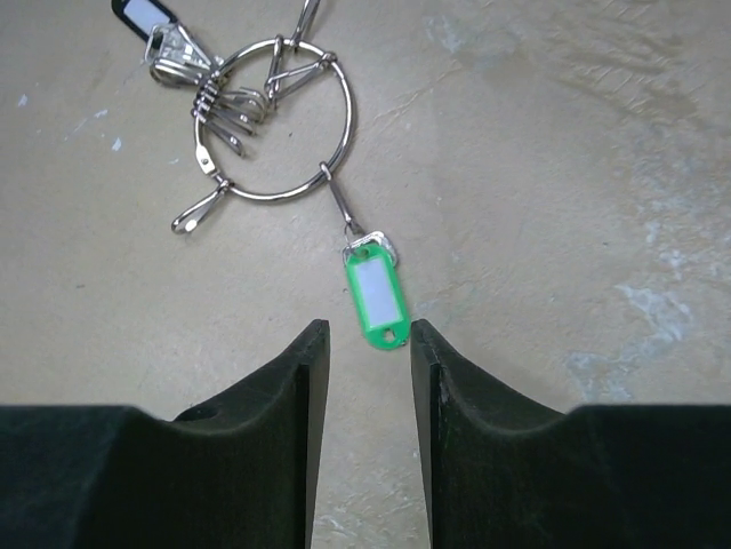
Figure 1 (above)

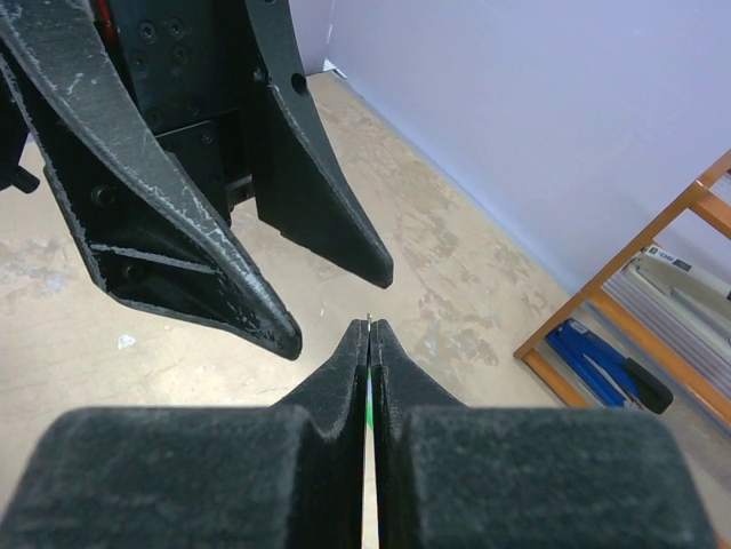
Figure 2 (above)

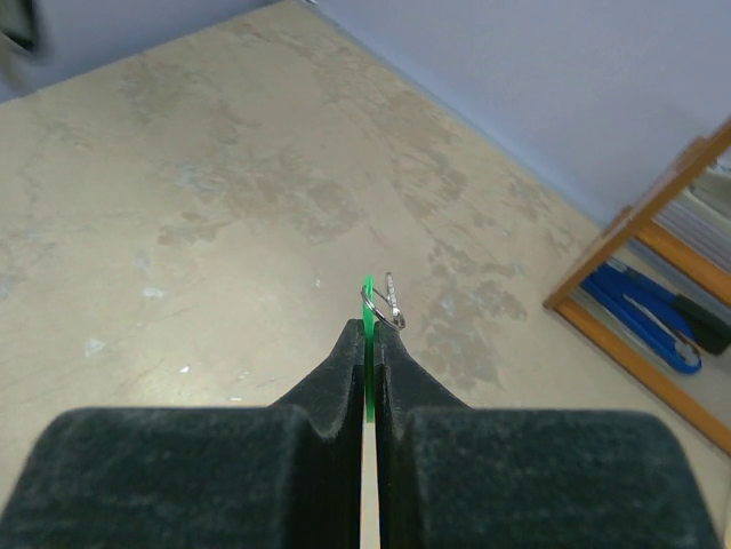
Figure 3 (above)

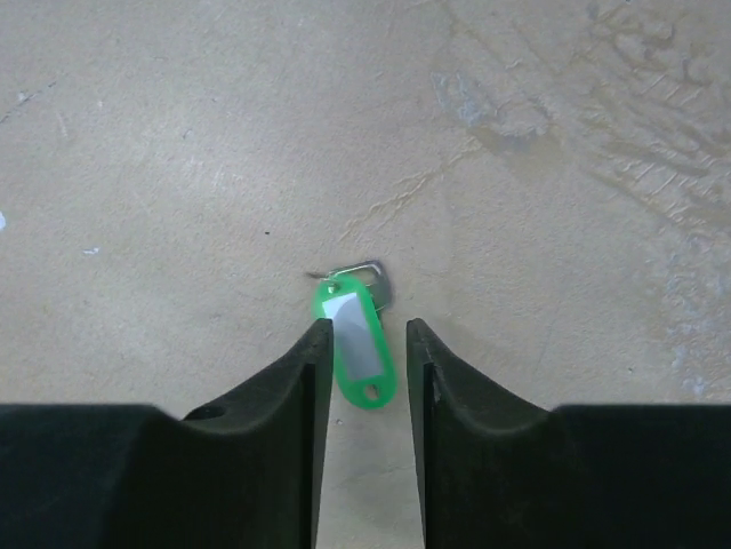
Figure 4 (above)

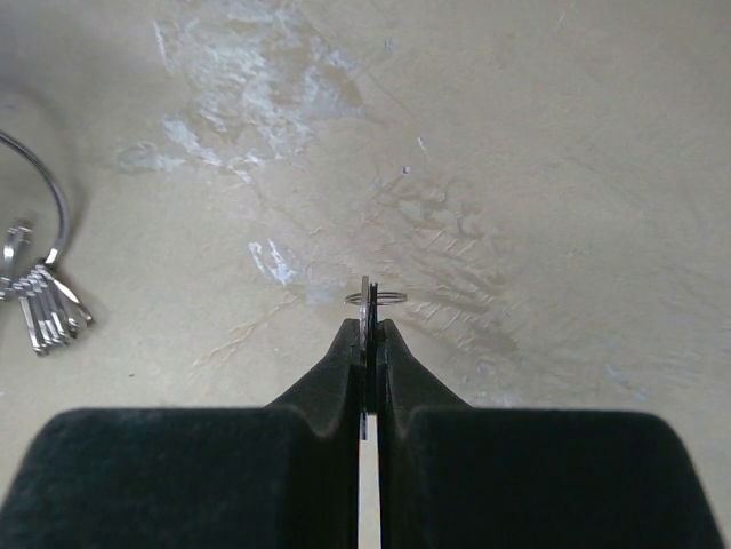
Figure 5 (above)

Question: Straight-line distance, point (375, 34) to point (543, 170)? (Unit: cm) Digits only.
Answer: 9.4

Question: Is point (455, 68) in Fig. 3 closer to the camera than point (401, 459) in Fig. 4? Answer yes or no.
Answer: No

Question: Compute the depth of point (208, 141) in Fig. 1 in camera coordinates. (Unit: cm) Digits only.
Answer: 23.3

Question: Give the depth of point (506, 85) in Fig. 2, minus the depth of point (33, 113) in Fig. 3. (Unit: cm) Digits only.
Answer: 11.3

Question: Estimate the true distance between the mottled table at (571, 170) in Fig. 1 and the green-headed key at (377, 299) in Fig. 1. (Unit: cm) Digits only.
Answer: 10.3

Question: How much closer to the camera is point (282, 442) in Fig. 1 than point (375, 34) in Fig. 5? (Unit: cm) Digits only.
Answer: 12.4

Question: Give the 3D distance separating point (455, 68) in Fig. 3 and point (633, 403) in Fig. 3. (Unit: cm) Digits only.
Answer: 48.1

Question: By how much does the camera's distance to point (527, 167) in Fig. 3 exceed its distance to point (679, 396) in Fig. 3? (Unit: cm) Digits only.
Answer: 15.9

